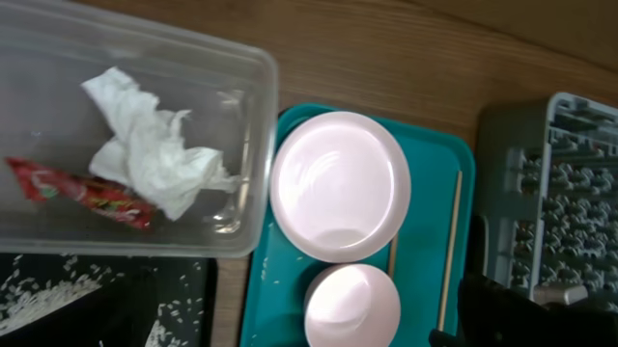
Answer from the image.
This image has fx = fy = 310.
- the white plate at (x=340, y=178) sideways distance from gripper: Right 4 centimetres.
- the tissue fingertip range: 26 centimetres.
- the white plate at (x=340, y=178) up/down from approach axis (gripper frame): Down 11 centimetres.
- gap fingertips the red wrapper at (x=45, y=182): 32 centimetres.
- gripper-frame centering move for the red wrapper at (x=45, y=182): Left 25 centimetres, then down 6 centimetres.
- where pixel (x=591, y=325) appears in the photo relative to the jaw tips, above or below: Below.
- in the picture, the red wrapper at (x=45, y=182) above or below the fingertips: Above.
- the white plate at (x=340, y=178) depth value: 40 centimetres.
